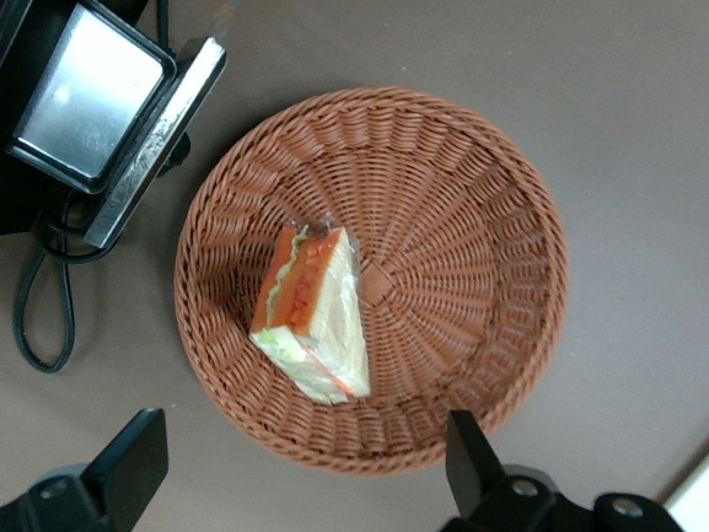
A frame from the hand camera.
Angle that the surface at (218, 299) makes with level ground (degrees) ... 61 deg
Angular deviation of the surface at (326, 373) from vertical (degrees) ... 39 deg
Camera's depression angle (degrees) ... 80 deg
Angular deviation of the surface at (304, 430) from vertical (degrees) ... 32 deg
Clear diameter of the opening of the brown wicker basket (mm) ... 273 millimeters
